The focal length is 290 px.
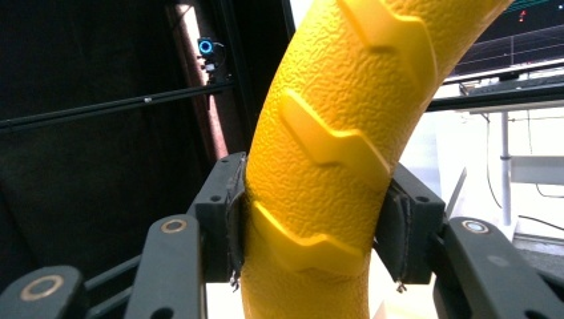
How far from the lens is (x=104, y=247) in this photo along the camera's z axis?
117.6 centimetres

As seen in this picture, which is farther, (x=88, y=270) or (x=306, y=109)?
(x=88, y=270)

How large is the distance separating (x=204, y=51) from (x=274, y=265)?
59.15 inches

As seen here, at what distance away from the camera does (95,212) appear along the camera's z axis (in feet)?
3.761

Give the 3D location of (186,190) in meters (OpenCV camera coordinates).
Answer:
(-0.471, 0.158, 1.439)

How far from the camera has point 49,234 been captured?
1.049 meters

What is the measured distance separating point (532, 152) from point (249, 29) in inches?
57.47

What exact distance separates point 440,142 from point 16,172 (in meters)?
1.766

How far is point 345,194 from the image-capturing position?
0.229 feet

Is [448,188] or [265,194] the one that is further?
[448,188]

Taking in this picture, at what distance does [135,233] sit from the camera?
4.133 feet

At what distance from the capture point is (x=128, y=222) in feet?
4.058

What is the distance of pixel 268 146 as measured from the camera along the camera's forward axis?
7.4 cm

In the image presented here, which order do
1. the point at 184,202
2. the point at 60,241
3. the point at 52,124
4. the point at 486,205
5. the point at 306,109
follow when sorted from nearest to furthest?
the point at 306,109
the point at 52,124
the point at 60,241
the point at 184,202
the point at 486,205

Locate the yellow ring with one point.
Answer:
(333,133)

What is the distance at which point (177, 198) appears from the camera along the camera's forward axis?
4.602 ft

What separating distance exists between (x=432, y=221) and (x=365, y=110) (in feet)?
0.109

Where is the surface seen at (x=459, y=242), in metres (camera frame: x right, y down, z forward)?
(0.039, 0.018, 0.063)
